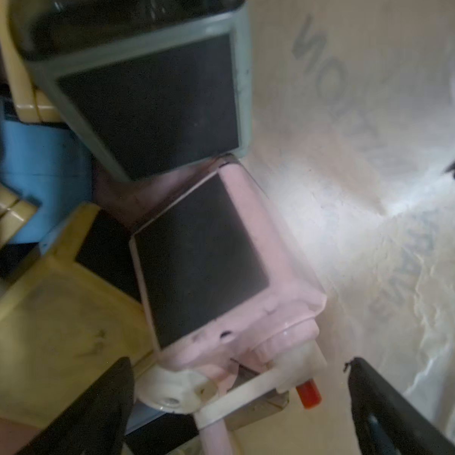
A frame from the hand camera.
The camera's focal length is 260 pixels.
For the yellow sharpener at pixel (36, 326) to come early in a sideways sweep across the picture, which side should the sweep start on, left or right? left
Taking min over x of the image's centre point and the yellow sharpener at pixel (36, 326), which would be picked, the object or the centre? the object
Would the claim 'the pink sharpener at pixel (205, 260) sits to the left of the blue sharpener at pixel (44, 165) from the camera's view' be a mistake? yes
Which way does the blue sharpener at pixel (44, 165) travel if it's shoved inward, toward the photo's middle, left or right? right
